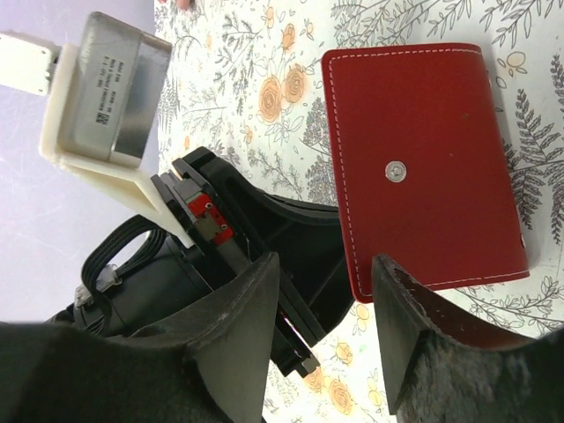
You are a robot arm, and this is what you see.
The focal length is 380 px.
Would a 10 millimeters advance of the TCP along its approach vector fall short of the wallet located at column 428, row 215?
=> yep
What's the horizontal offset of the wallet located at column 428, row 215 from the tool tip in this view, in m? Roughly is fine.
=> Roughly 0.04 meters to the right for the wallet located at column 428, row 215.
